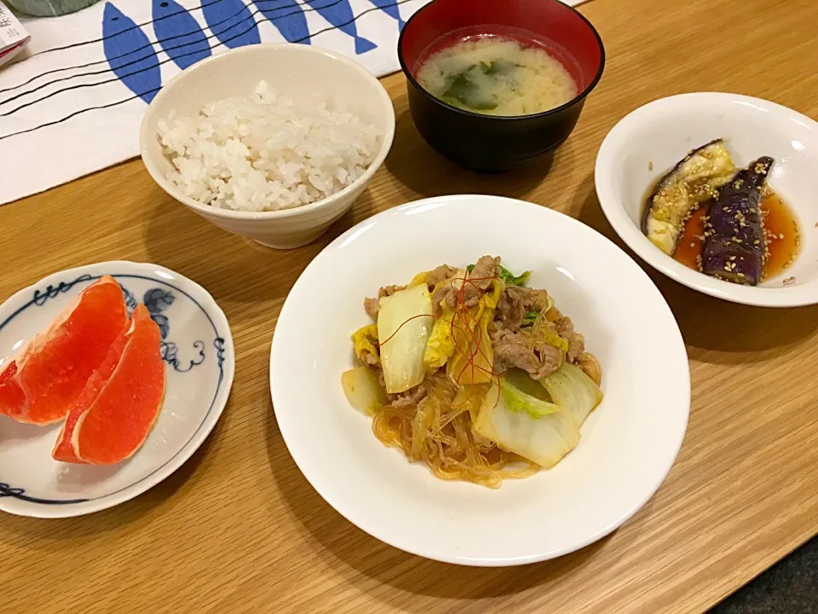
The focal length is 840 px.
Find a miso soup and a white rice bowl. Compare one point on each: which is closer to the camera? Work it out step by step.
Miso soup: at (498, 77), depth ~ 51.9 cm
White rice bowl: at (265, 151), depth ~ 46.0 cm
Depths: 46.0 < 51.9
Closer: white rice bowl
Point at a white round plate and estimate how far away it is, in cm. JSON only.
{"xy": [461, 506], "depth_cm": 37.7}
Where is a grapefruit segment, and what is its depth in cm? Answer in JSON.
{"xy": [118, 398], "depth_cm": 40.5}
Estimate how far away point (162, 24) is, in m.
0.625
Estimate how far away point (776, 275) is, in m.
0.483
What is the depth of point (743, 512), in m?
0.406
